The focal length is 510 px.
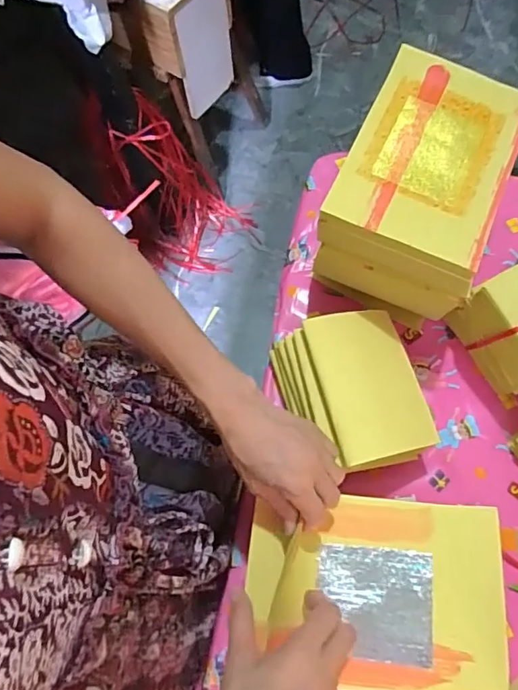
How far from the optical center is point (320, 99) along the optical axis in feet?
5.614

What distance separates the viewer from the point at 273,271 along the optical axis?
152.5 centimetres

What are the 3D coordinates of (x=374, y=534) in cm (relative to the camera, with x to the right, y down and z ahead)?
(11.3, 18.2, 49.1)

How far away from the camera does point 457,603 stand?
463 millimetres

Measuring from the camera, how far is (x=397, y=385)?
0.544 meters

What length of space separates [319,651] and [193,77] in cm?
121.1

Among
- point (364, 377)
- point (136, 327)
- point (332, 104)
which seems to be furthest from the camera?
point (332, 104)

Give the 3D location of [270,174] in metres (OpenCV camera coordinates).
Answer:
(0.040, -0.558, 1.619)

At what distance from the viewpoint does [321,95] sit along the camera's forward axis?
1714 mm

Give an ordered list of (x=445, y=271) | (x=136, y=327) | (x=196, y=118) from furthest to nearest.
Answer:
(x=196, y=118)
(x=445, y=271)
(x=136, y=327)

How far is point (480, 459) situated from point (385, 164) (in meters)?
0.358

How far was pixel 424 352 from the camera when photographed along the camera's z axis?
635mm

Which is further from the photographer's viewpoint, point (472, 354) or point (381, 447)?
point (472, 354)

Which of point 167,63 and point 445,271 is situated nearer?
point 445,271

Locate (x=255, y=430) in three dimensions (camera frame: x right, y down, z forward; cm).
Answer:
(-0.2, 7.2, 43.3)

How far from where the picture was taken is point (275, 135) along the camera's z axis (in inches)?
65.22

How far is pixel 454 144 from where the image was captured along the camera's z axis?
0.504m

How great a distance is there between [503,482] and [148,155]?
1010 millimetres

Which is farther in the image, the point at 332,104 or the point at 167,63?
the point at 332,104

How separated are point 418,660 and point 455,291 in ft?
1.116

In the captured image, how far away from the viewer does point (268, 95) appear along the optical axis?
1.726 metres

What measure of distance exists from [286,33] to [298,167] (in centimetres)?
43.4

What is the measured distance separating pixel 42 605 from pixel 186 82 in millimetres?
1216
